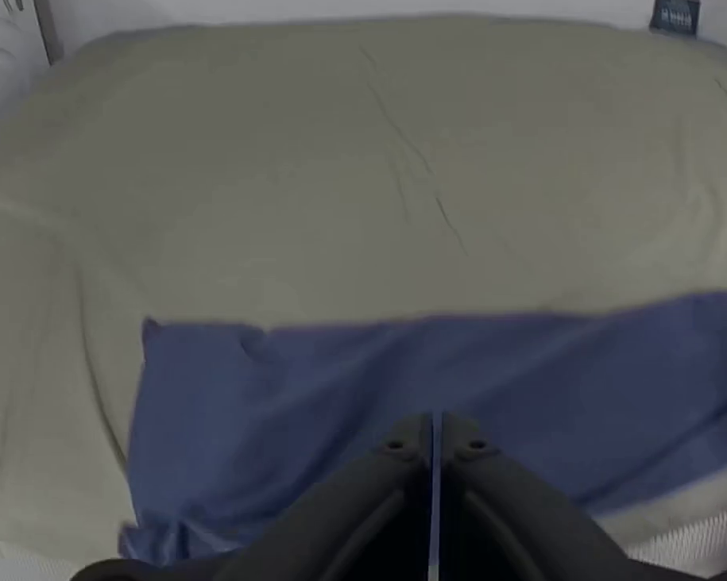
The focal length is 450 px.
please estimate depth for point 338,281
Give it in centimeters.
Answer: 36.2
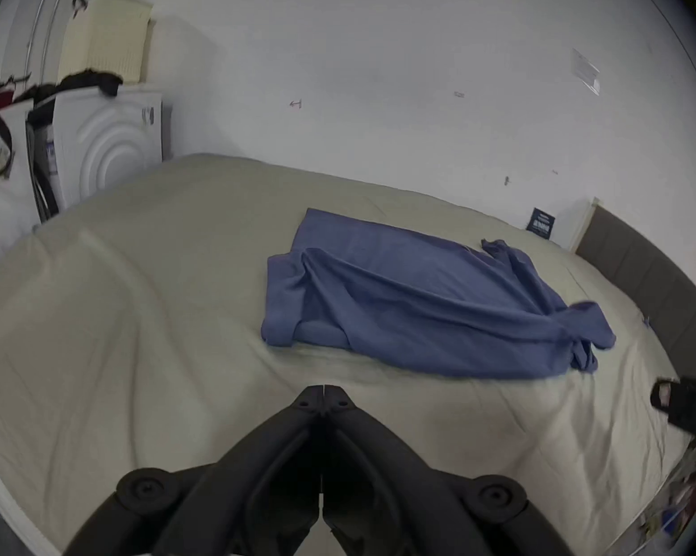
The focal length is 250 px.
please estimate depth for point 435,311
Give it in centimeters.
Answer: 30.8
